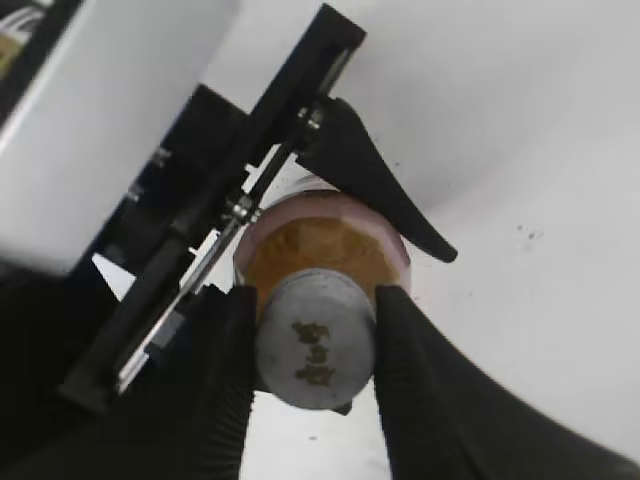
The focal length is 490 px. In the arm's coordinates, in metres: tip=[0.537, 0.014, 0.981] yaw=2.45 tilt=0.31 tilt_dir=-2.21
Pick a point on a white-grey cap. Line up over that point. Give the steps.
White-grey cap: at (315, 339)
Going straight down, the gripper lands at: (317, 325)
Offset right in the picture ≈ -0.001 m
Offset up in the picture ≈ 0.002 m
Picture right, in the arm's axes = (cos(yaw), sin(yaw)) = (cos(2.45), sin(2.45)) = (-0.770, 0.638)
Picture up, in the arm's axes = (-sin(yaw), cos(yaw)) = (-0.638, -0.770)
Move = offset right * picture right + offset up * picture up = -0.001 * (-0.770, 0.638) + 0.002 * (-0.638, -0.770) = (-0.001, -0.002) m
Target = tip + move = (0.537, 0.014) + (-0.001, -0.002) = (0.536, 0.012) m
Length of the move = sqrt((-0.001)^2 + (-0.002)^2) = 0.002 m
Already lined up (within 0.02 m)? 0.002 < 0.02, so yes
